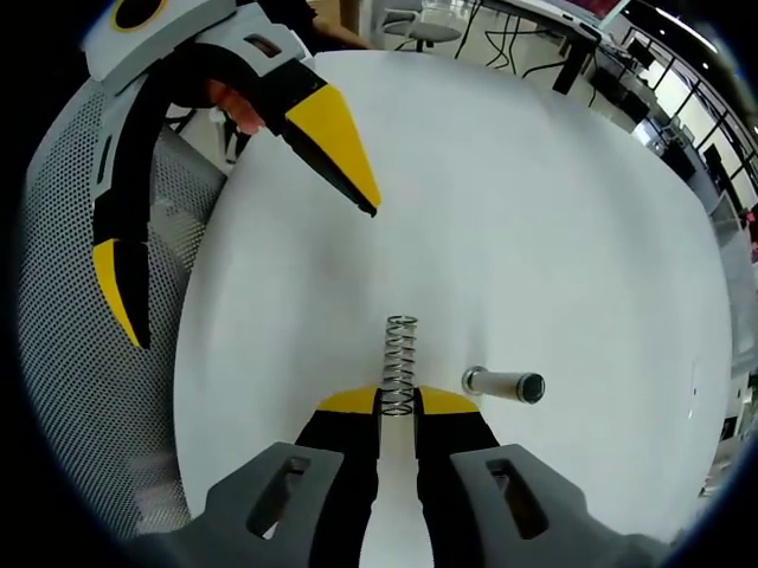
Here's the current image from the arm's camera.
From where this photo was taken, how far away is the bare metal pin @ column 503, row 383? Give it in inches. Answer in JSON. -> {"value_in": 3}
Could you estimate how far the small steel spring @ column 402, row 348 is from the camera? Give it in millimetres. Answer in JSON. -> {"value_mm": 120}
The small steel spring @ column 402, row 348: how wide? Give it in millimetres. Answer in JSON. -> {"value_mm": 15}
